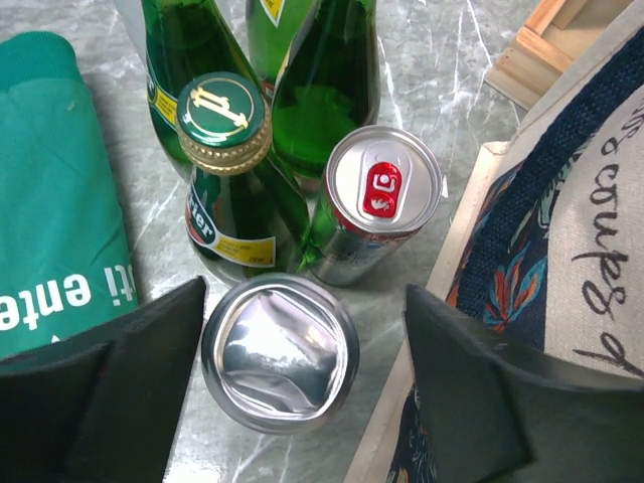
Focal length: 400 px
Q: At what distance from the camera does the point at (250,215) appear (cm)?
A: Roughly 15.7 centimetres from the viewpoint.
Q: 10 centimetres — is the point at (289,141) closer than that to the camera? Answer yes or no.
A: No.
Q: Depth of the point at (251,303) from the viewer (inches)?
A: I'd say 5.6 inches.
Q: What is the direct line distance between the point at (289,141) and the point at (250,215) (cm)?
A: About 10.1 centimetres apart.
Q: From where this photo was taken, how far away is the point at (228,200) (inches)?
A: About 5.8 inches from the camera.
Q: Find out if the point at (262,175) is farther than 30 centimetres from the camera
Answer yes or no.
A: No.
